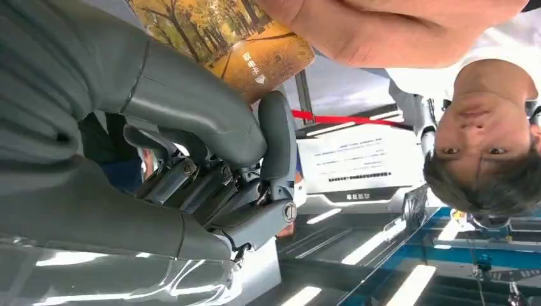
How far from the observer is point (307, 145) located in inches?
303.91

